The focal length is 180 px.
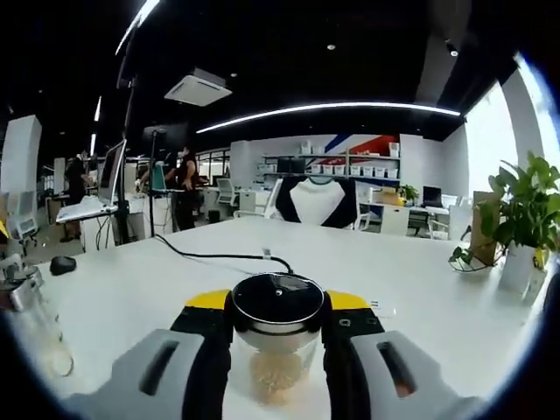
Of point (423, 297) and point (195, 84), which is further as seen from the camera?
point (195, 84)

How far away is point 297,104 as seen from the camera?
147.37 inches

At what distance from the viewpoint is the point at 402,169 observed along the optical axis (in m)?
3.83

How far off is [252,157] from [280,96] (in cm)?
263.8

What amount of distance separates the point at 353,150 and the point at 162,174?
4672mm

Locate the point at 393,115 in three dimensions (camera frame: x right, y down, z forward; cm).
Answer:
(289.9, -236.0, 349.5)

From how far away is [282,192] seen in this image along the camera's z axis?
112.4 centimetres

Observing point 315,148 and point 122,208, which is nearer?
point 122,208

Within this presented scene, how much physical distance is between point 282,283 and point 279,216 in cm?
97.6

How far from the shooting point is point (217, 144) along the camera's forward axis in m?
5.94

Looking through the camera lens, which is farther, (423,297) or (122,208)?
(122,208)

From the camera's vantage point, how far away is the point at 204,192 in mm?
4162

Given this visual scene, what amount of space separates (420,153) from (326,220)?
452.4 centimetres

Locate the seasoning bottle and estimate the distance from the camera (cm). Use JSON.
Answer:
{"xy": [276, 346], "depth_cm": 7.9}

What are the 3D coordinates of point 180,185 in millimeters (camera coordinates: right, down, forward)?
(-1178, -286, 2022)

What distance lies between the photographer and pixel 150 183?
1.51 m

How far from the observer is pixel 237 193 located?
12.007ft

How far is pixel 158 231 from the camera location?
67.99 inches
